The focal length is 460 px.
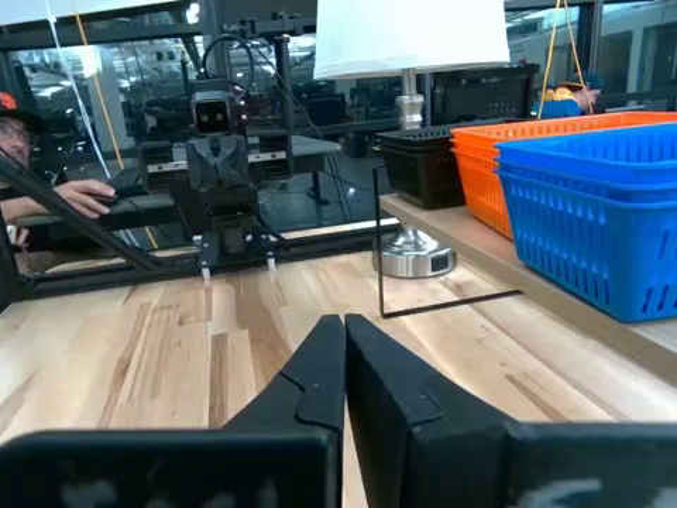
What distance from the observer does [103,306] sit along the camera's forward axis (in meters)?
0.635

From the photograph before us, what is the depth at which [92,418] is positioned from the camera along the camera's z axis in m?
0.397

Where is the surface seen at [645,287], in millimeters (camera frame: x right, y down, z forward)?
(124, 13, 195)

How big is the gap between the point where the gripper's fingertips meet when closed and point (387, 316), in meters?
0.451

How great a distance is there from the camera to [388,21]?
573 mm

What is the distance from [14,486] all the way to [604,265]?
8.65 inches

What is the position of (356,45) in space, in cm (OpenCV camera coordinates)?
(2.1, -26.3, 58.5)

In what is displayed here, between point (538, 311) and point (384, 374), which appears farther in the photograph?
point (538, 311)

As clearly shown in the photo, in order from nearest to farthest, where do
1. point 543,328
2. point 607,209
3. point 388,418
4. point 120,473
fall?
point 120,473
point 388,418
point 607,209
point 543,328

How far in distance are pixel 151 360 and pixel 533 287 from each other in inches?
15.54

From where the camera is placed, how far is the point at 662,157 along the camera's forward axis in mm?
289

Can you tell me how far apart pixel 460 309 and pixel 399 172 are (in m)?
0.193

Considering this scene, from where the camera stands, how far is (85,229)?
2.230 ft

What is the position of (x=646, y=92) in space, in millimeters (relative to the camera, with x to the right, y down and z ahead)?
(2451, -1292, 3853)

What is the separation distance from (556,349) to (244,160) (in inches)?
15.58

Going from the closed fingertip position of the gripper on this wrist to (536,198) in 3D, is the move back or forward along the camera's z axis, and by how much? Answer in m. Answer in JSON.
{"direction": "forward", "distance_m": 0.133}

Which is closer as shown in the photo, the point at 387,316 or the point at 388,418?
the point at 388,418

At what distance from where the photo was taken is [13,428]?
38.6 cm

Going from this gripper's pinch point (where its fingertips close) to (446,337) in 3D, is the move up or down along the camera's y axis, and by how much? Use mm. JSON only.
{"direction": "down", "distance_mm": 70}

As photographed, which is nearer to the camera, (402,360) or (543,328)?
(402,360)

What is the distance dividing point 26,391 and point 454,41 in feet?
2.045

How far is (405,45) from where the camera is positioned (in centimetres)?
57.2

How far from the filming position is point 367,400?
0.081m

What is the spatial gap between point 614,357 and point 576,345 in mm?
34

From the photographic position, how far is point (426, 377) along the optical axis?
2.94 inches

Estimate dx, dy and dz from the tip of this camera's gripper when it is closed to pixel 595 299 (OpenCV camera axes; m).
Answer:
(0.114, 0.002, 0.108)

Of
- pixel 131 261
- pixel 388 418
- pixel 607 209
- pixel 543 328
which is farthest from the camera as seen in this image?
pixel 131 261
